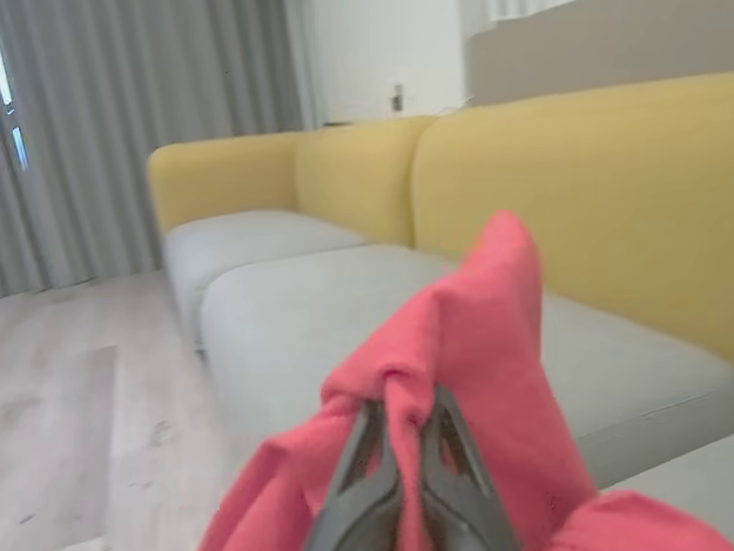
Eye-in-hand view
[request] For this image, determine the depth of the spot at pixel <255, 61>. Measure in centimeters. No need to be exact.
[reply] 344
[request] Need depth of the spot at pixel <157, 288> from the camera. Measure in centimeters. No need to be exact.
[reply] 292
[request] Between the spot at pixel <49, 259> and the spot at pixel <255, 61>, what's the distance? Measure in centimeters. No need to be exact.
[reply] 156
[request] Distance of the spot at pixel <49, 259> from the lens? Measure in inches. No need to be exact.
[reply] 126
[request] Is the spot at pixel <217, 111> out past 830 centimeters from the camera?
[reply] No
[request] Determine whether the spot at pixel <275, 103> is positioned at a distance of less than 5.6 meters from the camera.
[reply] Yes
